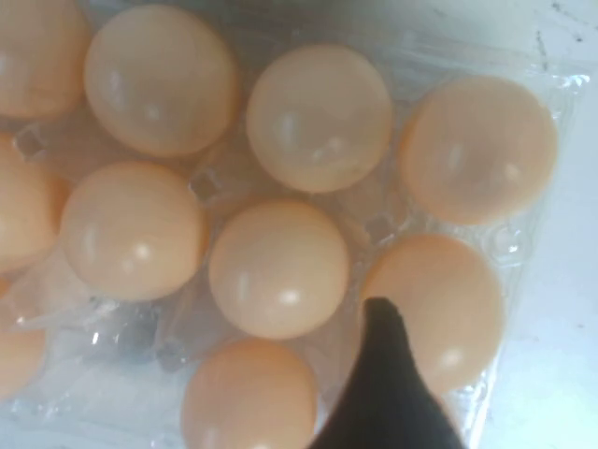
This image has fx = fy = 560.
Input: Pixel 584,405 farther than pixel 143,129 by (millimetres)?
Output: 61
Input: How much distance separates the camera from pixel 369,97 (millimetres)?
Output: 166
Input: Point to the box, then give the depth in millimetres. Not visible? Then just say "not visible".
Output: 121,326, 226 millimeters
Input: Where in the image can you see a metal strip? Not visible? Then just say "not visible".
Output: not visible
